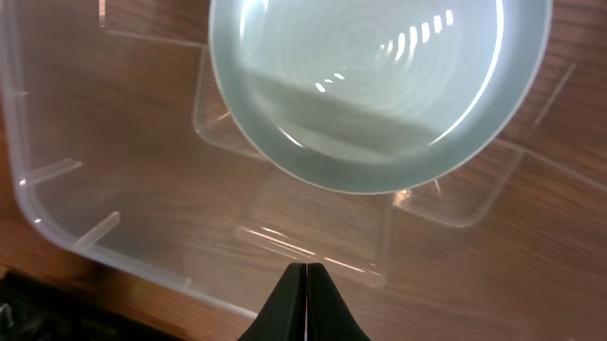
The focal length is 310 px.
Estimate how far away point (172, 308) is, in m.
0.362
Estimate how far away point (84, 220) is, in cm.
33.4
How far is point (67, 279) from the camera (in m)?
0.381
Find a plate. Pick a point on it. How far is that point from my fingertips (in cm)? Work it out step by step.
Where the fingertips would meet: pixel (300, 282), depth ≈ 9.5 cm
Plate: pixel (374, 88), depth ≈ 20.6 cm
Ahead = object depth − fingertip depth = 20.6 − 9.5 = 11.1 cm
Right of the fingertips ≈ 4.9 cm
Down from the fingertips ≈ -8.9 cm
Straight-line distance = √(ahead² + right² + down²) = √(11.1² + 4.9² + (-8.9)²) = 15.0 cm
